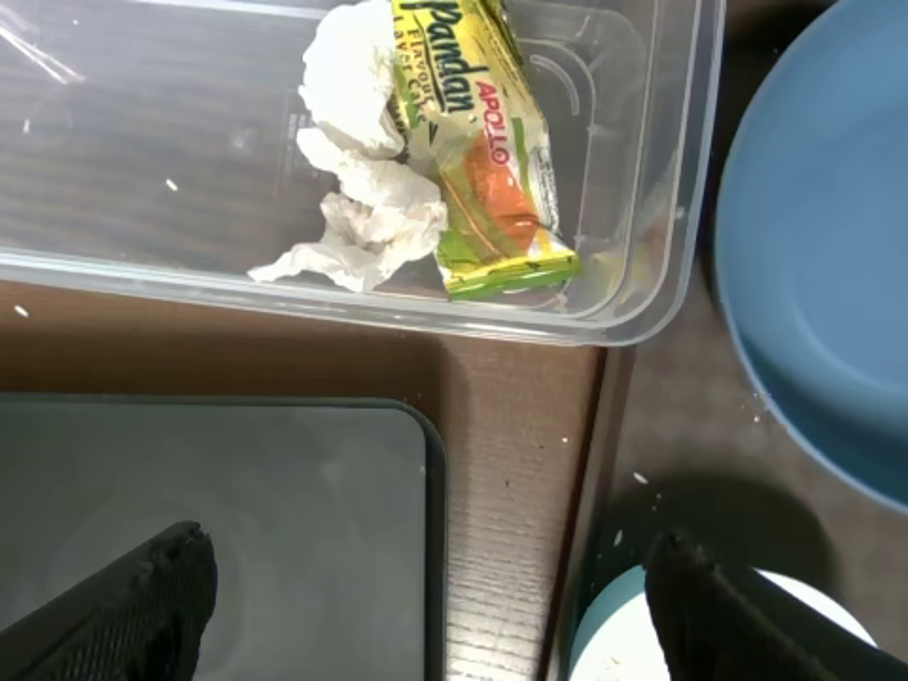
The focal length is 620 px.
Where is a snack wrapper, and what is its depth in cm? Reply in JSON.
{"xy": [464, 104], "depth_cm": 23.9}
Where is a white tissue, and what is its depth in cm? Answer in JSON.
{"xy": [388, 216], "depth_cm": 22.7}
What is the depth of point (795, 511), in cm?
26.0
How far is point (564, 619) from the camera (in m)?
0.267
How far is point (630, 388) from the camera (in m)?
0.261
